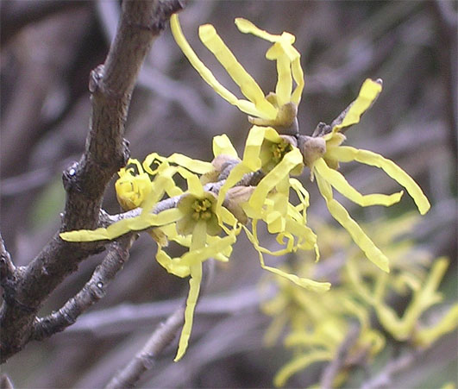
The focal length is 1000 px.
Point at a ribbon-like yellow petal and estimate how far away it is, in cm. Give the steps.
Location: (122, 227)
Opposite edges: (64, 240), (181, 214)
Size in the image = sqrt((181 - 64)^2 + (240 - 214)^2) = 120 px
Real size ≈ 1.5 cm
Distance = focal length * real size / size in the image = 1000 * 1.5 / 120 = 12.5 cm
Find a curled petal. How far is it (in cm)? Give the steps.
Location: (387, 169)
Opposite edges: (341, 146), (430, 205)
Size in the image = sqrt((430 - 341)^2 + (205 - 146)^2) = 107 px
Real size ≈ 1.4 cm
Distance = focal length * real size / size in the image = 1000 * 1.4 / 107 = 13.1 cm
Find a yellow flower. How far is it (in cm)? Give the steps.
Location: (330, 178)
Opposite edges: (339, 117), (385, 271)
Size in the image = sqrt((385 - 339)^2 + (271 - 117)^2) = 161 px
Real size ≈ 2.1 cm
Distance = focal length * real size / size in the image = 1000 * 2.1 / 161 = 13.0 cm
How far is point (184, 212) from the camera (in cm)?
13.3
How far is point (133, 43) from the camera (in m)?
0.116
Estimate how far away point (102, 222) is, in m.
0.131
